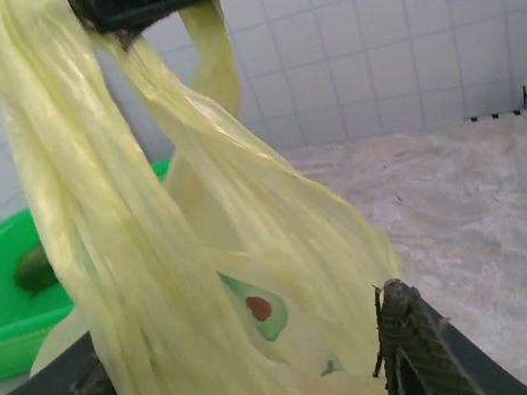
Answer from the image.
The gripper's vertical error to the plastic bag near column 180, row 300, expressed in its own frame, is 7 millimeters up.
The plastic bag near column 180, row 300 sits 88 millimeters from the camera.
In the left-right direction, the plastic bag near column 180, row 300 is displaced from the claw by 18 millimeters to the left.
